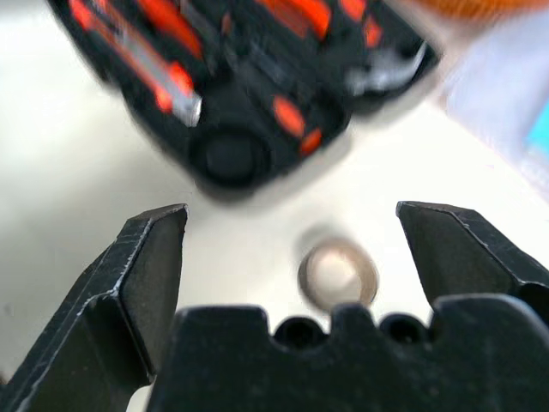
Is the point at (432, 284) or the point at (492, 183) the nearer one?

Pretty sure it's the point at (432, 284).

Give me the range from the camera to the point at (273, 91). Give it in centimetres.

Depth: 25.0 cm.

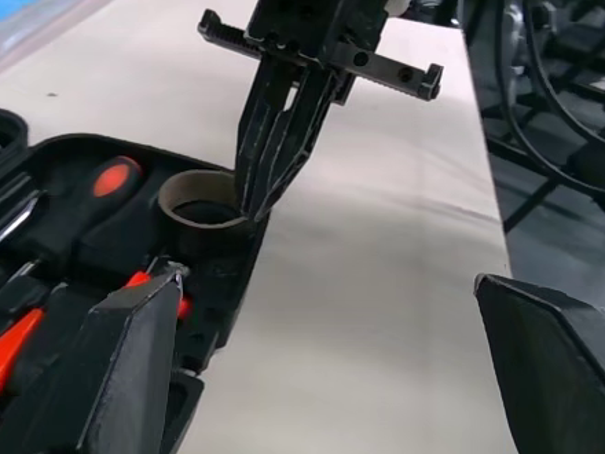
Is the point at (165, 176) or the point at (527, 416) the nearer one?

Pretty sure it's the point at (527, 416).

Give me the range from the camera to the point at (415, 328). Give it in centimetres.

Depth: 26.0 cm.

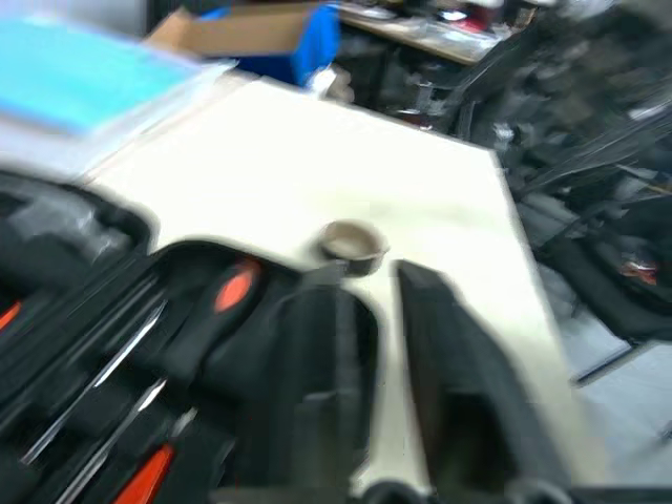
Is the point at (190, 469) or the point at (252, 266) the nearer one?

Pretty sure it's the point at (190, 469).

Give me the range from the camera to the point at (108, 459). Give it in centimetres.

Depth: 15.0 cm.

